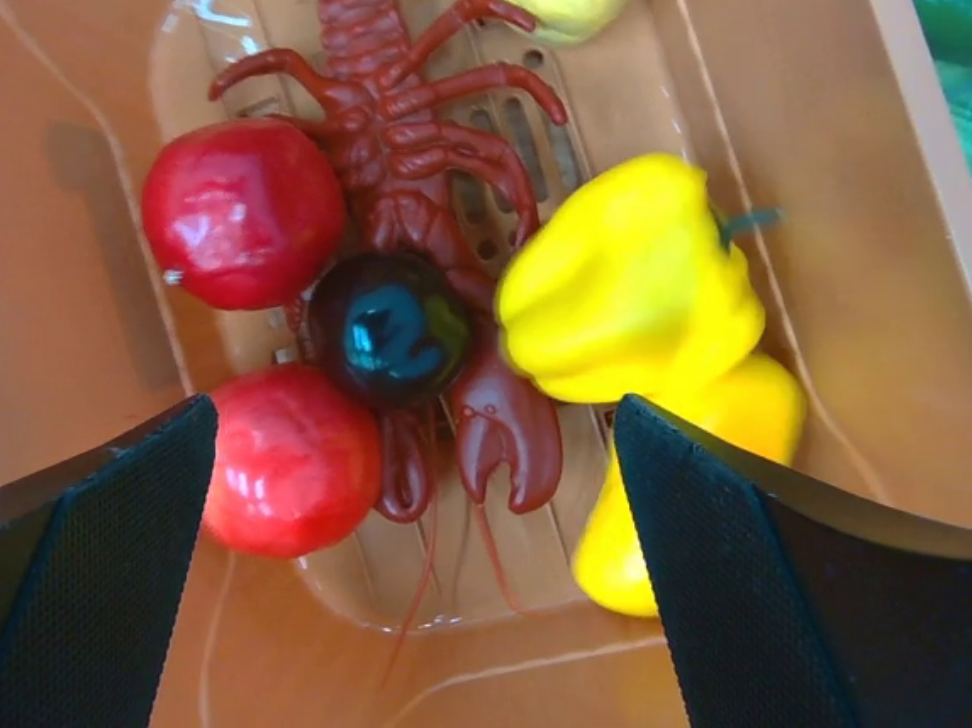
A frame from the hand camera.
Question: If this picture were projected onto a translucent screen, which side would the bin @ 61,41 be on for someone watching from behind it: left or right?
Answer: right

Question: If the yellow toy pepper @ 626,296 switched sides relative to the gripper, would it end up on the camera's left?
Answer: yes

